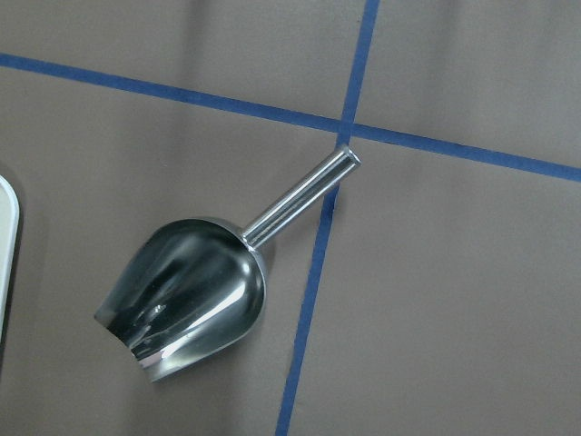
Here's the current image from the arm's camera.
**Question:** From this vantage point, how far off is the surface at (341, 248)?
**Answer:** Approximately 334 millimetres

**Question:** Estimate how far from the lens the surface at (258, 241) is.
**Answer:** Approximately 292 millimetres

**Question:** So how far is the surface at (88, 228) from the surface at (341, 248)?
**Answer:** Approximately 205 millimetres

**Question:** Camera distance of the surface at (181, 298)?
**Answer:** Approximately 323 millimetres

**Question:** From this vantage point, how far off is the surface at (88, 228)?
**Answer:** Approximately 340 millimetres

